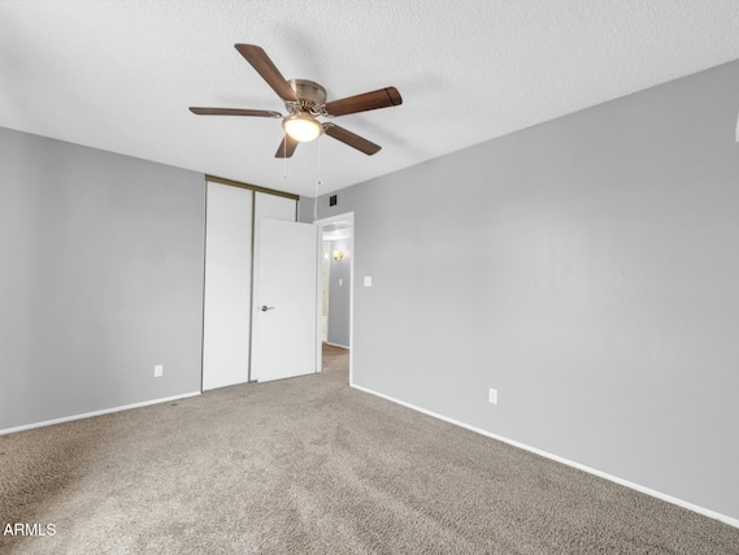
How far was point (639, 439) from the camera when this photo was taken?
2.07 m

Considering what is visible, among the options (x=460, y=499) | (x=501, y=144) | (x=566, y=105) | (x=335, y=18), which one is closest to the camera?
(x=335, y=18)

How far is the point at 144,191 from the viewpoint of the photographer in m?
3.55

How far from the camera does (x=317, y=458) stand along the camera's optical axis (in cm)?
245

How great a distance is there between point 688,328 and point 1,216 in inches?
200

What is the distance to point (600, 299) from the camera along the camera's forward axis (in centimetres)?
228

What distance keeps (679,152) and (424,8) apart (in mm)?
1745

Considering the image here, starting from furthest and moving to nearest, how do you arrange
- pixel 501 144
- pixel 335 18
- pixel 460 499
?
pixel 501 144, pixel 460 499, pixel 335 18

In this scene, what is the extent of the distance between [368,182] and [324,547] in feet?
11.4

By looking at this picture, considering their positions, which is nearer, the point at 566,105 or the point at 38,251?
the point at 566,105

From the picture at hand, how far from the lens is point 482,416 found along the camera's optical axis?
2897 millimetres

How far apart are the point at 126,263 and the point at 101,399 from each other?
1321 millimetres

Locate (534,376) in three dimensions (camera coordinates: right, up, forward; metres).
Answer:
(1.28, -0.77, 2.58)

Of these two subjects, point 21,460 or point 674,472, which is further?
point 21,460

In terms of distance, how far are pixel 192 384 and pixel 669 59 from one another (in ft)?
15.8

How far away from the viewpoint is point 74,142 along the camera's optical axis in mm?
3176

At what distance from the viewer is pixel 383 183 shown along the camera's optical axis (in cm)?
390

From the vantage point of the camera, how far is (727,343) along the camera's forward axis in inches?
71.7

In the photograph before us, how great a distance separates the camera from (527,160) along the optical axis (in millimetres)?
2682

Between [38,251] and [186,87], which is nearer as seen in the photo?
[186,87]

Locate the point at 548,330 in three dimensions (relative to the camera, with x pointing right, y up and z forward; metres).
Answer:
(1.36, -0.40, 2.51)

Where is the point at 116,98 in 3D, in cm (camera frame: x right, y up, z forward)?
(-176, 125, 240)

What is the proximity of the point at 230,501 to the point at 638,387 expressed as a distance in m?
2.58
